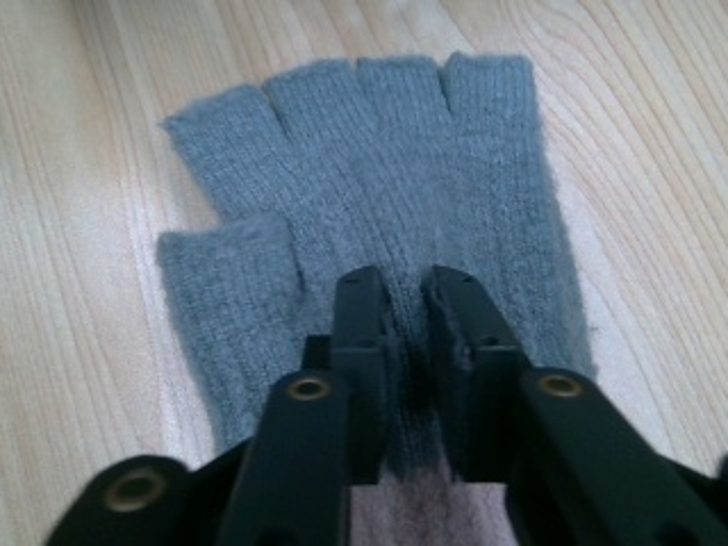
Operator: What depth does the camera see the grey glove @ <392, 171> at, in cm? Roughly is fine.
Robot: 12 cm
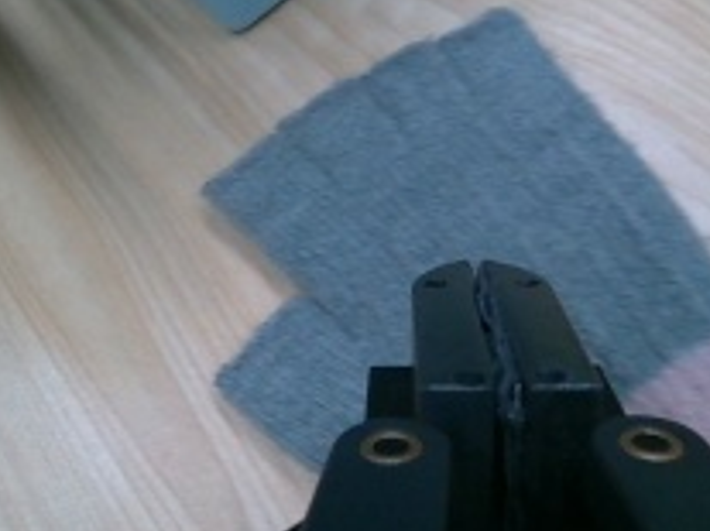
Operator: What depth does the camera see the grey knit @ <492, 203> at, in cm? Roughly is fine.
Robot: 17 cm
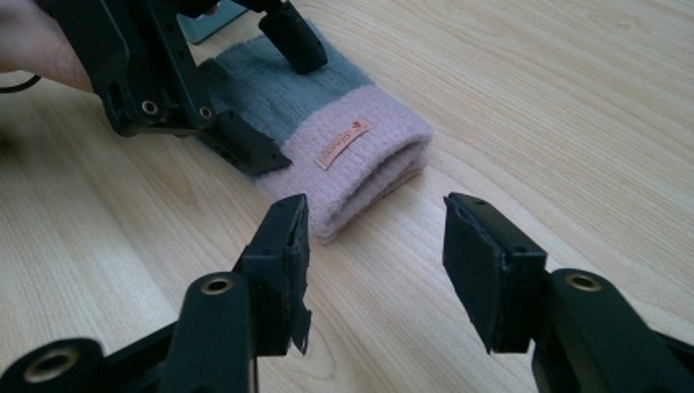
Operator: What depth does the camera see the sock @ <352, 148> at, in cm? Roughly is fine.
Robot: 17 cm
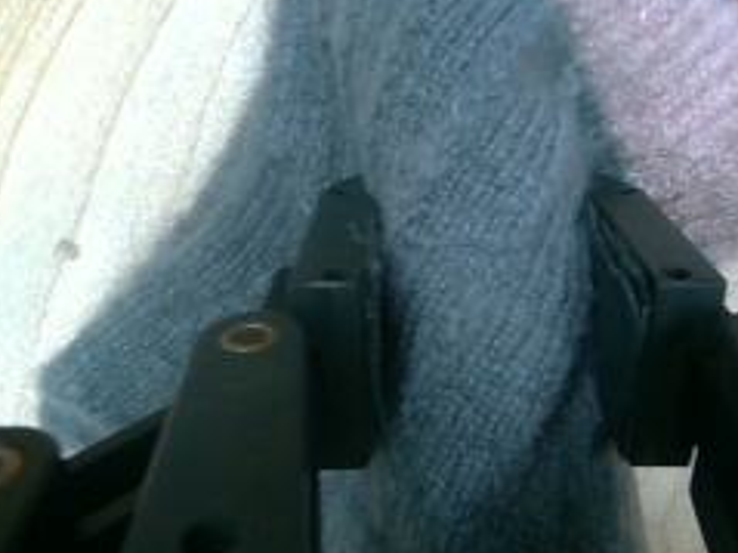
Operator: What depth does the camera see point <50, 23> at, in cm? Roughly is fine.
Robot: 13 cm
